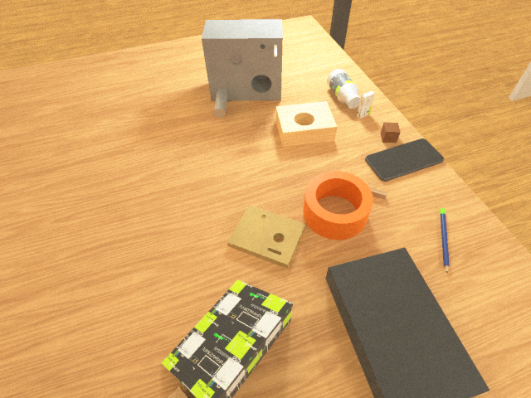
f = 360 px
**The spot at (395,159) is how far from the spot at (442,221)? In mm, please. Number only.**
153

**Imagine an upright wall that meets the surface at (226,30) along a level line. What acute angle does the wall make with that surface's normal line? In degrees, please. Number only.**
0

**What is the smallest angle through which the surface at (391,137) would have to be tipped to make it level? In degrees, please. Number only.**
90

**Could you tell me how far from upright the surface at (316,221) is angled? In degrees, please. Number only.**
0

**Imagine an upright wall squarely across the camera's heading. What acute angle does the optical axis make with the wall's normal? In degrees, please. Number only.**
52

